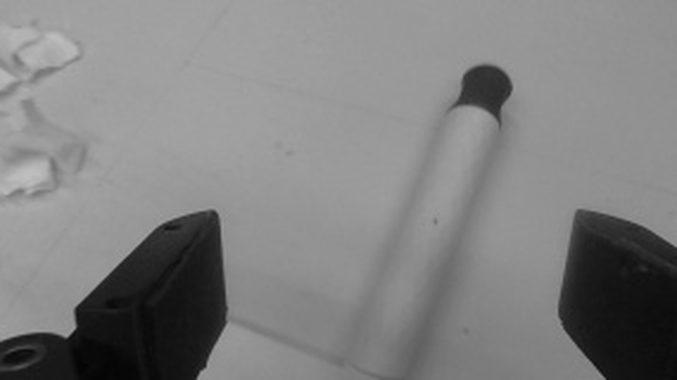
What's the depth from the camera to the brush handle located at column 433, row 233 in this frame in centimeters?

19.6

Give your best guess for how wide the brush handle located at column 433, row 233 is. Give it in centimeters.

2.2

